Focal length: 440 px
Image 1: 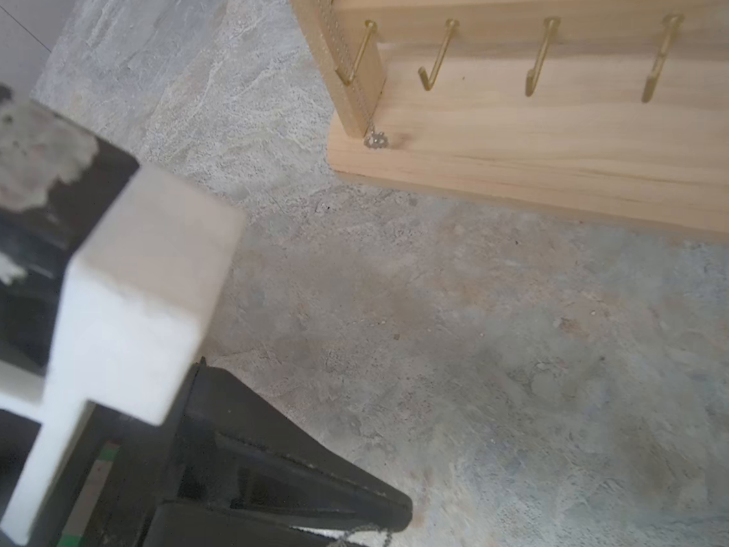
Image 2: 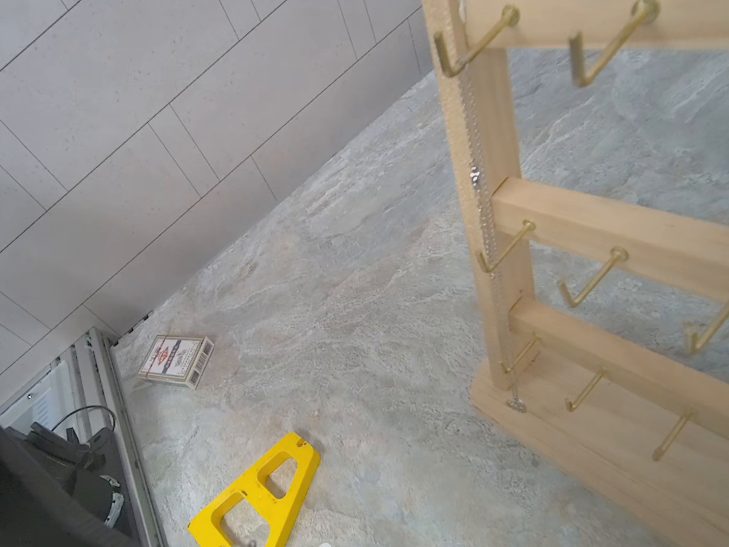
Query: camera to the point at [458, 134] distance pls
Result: about 21.2 cm
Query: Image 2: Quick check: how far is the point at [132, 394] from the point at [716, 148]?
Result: about 65.6 cm
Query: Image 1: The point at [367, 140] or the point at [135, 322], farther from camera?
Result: the point at [367, 140]
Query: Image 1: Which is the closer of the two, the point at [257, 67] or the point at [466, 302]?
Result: the point at [466, 302]
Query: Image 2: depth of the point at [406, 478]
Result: about 34.9 cm
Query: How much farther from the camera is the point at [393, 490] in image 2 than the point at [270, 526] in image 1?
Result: 22.1 cm
